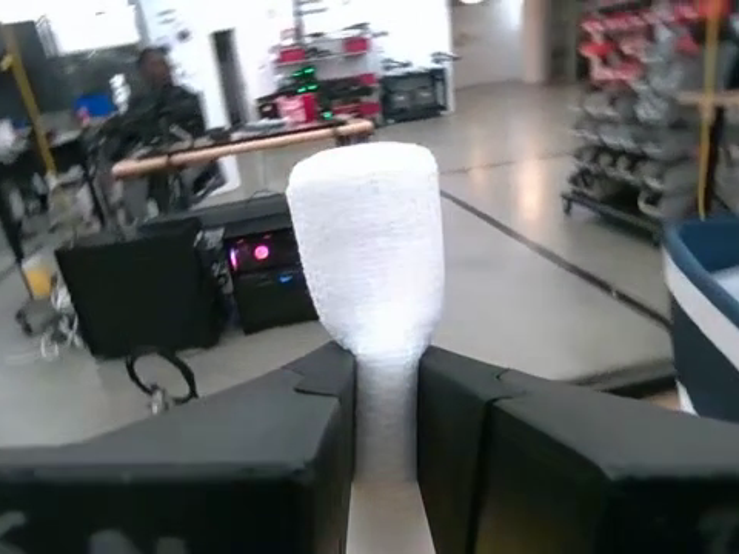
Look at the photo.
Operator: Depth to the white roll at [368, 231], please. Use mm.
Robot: 97 millimeters, roughly.
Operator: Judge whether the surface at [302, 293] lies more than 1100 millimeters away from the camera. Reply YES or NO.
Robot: YES
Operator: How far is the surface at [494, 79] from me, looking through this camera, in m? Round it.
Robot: It's 4.93 meters away.
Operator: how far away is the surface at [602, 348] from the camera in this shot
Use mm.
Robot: Around 1886 millimeters.
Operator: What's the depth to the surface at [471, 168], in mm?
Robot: I'd estimate 4102 millimeters.
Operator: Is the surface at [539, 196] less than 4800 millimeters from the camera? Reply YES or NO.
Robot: YES
